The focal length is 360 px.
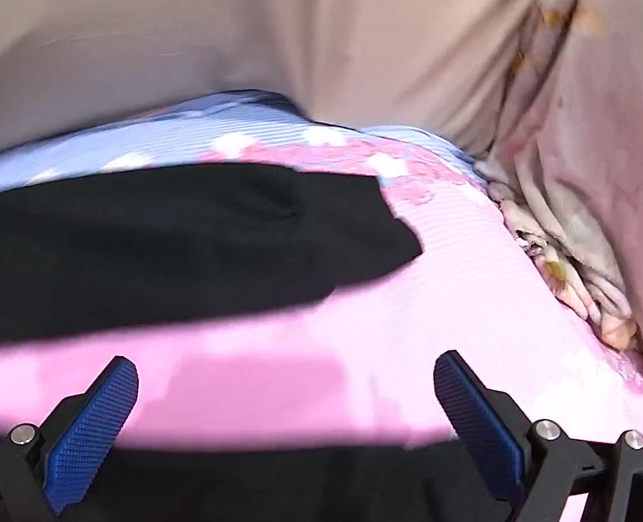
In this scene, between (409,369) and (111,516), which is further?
(409,369)

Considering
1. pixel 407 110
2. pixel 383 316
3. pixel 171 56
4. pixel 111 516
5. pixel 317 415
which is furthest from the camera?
pixel 407 110

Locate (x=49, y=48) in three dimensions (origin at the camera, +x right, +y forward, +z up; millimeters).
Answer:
(-246, 219, 198)

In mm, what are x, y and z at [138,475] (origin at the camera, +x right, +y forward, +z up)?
(-79, 126, -98)

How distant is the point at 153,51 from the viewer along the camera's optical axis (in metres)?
0.276

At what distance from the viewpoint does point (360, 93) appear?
13.41 inches

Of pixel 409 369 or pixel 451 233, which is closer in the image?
pixel 409 369

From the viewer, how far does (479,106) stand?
0.371 metres

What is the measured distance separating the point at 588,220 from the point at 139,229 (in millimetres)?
393

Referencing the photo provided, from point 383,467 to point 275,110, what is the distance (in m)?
0.345

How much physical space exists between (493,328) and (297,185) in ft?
0.571

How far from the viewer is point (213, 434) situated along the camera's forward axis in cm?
15.0

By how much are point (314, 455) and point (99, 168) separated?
0.285 m

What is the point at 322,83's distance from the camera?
32.6 cm

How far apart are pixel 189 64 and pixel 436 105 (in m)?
0.272

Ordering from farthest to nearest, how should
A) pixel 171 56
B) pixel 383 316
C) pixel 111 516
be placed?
pixel 171 56
pixel 383 316
pixel 111 516

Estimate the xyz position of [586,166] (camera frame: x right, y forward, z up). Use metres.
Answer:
(0.262, 0.274, 0.088)

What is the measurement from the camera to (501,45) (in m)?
0.303

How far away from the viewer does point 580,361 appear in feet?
0.686

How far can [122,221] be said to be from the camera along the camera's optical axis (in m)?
0.218

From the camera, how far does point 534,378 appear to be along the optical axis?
19.6cm

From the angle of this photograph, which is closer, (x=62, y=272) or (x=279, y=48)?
(x=62, y=272)

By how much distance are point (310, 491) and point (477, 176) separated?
367mm
